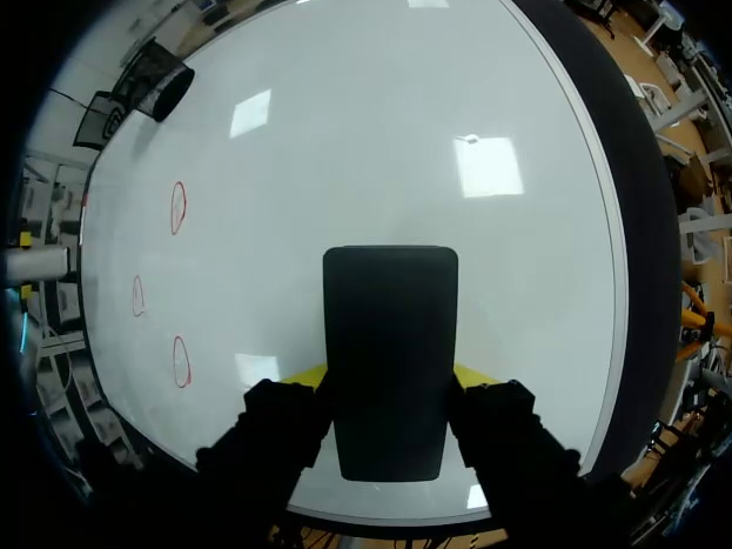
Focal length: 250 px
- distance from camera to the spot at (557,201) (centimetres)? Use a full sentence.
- The spot at (557,201) has a depth from the camera of 11.1 centimetres.
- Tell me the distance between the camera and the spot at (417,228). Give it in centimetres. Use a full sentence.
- The distance from the camera to the spot at (417,228) comes out to 12.9 centimetres.
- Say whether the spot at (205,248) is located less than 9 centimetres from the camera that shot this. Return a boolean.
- False
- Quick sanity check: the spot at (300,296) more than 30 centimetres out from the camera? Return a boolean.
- False
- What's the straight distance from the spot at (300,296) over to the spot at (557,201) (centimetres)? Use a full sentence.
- The actual distance between the spot at (300,296) and the spot at (557,201) is close to 16.6 centimetres.
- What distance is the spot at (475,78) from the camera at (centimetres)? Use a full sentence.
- Looking through the camera, the spot at (475,78) is about 11.8 centimetres away.
